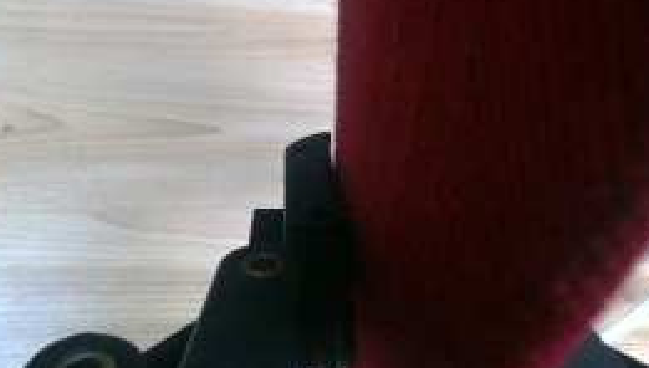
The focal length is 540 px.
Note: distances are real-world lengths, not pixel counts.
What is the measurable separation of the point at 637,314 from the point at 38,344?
9.97 inches

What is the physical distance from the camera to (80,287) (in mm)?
190

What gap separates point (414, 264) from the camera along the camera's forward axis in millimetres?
69

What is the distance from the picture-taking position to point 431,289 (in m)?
0.07

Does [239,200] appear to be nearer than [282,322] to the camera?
No

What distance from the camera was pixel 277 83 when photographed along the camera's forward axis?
295 mm

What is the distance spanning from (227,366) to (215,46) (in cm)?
26.4

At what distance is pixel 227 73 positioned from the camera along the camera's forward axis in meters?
0.29

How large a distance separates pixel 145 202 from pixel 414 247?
175mm

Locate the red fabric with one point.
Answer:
[538,113]

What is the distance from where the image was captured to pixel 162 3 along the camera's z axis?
0.30 metres

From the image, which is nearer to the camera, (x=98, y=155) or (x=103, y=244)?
(x=103, y=244)

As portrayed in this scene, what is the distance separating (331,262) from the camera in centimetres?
8.7

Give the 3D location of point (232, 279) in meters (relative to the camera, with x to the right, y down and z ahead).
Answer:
(-0.012, 0.013, 0.073)

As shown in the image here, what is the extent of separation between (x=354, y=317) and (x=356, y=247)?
0.01 metres

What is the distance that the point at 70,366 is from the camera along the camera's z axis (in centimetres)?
6.0

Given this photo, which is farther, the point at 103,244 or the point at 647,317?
the point at 647,317

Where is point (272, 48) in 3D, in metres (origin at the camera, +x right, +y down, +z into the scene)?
(-0.031, -0.080, 0.314)
